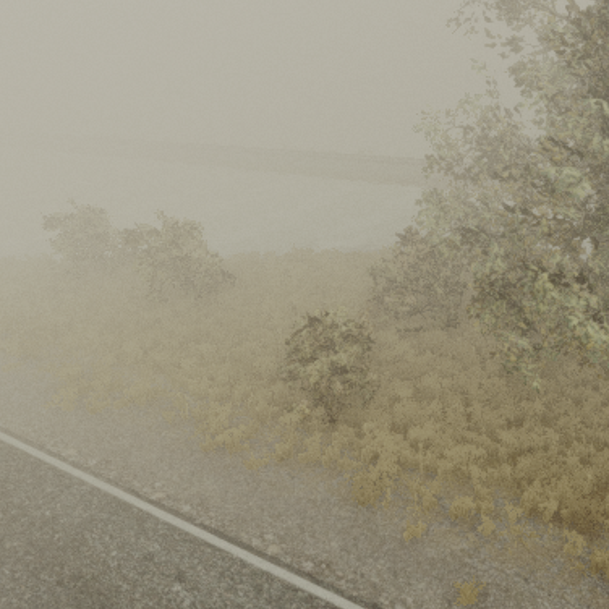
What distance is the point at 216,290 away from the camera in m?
19.3

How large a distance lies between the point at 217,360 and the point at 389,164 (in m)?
26.5

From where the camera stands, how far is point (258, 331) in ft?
55.5

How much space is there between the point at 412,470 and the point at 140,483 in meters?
5.90

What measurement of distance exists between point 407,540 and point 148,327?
11.3 metres

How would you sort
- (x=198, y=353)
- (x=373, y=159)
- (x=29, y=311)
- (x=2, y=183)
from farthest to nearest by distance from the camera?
1. (x=2, y=183)
2. (x=373, y=159)
3. (x=29, y=311)
4. (x=198, y=353)

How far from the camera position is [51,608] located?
358 inches

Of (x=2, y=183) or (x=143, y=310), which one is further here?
(x=2, y=183)

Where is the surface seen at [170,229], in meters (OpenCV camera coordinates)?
(-4.68, -2.74, 19.37)

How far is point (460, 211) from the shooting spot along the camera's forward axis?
50.6 feet

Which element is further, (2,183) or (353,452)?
(2,183)

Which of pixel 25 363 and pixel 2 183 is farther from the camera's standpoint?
pixel 2 183

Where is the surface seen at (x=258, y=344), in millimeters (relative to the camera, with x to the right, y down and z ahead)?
(-1353, 1232, 16628)

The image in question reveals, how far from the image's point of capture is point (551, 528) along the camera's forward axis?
30.8 ft

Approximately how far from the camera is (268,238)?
27180 mm

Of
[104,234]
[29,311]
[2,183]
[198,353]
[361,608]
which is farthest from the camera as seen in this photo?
[2,183]

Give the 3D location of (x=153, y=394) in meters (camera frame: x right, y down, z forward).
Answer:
(-3.95, 2.39, 14.54)

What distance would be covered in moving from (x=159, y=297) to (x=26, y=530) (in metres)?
10.7

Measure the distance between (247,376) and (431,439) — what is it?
544 centimetres

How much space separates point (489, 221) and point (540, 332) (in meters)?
3.33
